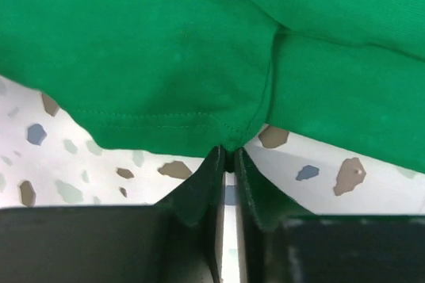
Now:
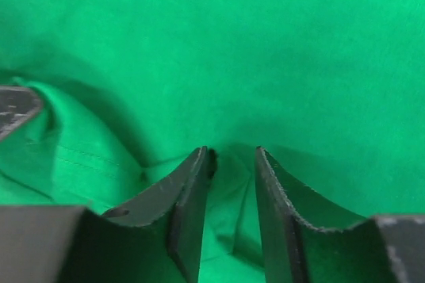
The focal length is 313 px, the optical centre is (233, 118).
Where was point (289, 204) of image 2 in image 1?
on the gripper
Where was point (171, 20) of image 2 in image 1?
out of view
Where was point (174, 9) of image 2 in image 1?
out of view
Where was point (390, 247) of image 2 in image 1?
on the gripper
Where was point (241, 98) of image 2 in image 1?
out of view
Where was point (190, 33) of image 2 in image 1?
out of view
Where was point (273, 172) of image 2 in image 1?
on the gripper
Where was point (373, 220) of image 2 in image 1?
on the gripper
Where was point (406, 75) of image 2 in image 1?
out of view
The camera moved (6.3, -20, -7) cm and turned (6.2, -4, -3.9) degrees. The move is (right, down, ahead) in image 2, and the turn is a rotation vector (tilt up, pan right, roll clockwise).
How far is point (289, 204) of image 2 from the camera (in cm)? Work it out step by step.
In image 1: it moves with the camera, so can't triangulate
Depth ~ 8.1 cm
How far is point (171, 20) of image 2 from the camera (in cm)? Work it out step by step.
In image 1: out of view, so can't triangulate
Depth ~ 16.1 cm
